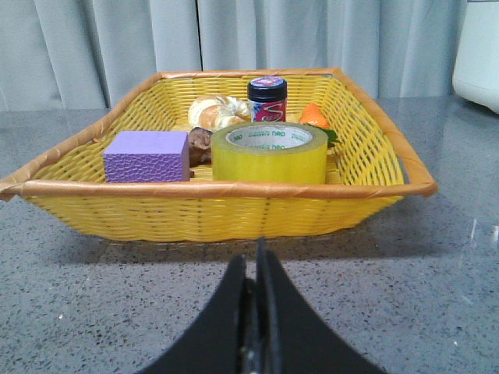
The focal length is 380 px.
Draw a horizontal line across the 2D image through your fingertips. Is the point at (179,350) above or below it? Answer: The point at (179,350) appears below the fingertips in the 2D image.
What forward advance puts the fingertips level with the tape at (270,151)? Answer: Roughly 21.0 cm ahead of the tips.
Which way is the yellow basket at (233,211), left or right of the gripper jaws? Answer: Left, I think.
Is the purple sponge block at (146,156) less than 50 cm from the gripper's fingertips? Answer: yes
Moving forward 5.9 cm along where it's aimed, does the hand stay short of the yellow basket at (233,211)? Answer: yes
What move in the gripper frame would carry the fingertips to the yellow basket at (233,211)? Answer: It's 1.3 cm left, 4.4 cm down and 14.1 cm forward in the gripper's frame.
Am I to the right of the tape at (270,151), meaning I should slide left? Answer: no
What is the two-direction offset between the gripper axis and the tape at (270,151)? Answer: The alignment correction needed for the tape at (270,151) in the gripper's frame is 1.5 cm right and 2.1 cm down.
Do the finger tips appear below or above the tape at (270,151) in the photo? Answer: In the photo, the finger tips are below the tape at (270,151).
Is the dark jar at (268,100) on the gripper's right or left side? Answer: For the dark jar at (268,100), it's right.
